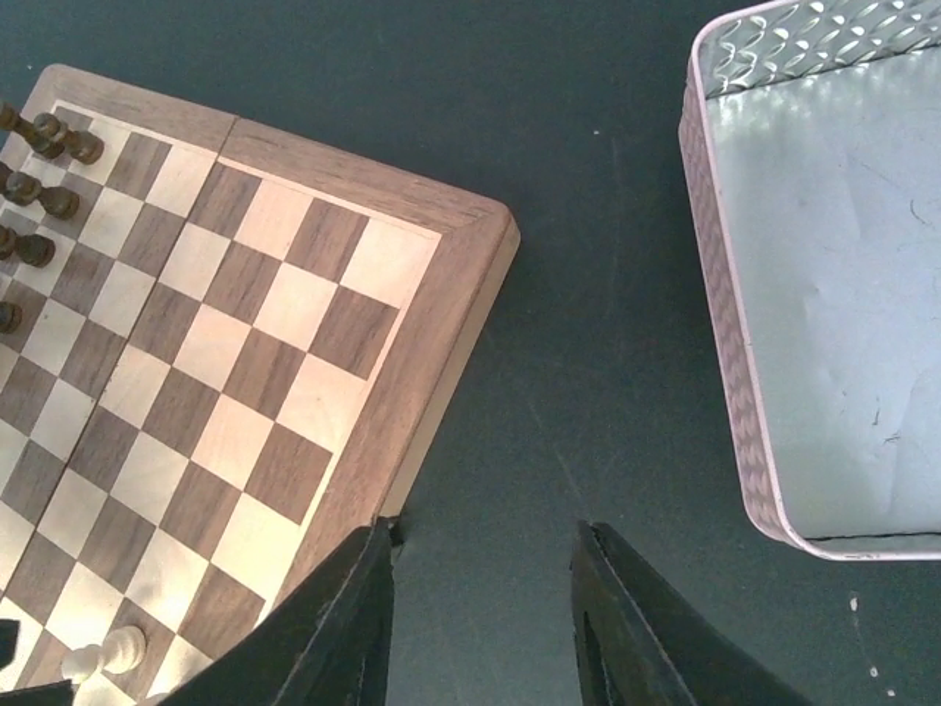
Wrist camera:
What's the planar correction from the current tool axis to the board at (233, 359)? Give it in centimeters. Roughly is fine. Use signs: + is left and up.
(10, -4)
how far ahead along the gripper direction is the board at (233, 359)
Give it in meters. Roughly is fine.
0.14
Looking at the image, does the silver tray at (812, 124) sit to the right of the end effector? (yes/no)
yes
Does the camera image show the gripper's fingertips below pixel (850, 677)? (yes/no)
no
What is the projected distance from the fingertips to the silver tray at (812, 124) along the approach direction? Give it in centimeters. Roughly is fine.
16
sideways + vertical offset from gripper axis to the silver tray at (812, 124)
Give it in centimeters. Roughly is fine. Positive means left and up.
(-13, 6)
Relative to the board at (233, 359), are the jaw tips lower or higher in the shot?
lower
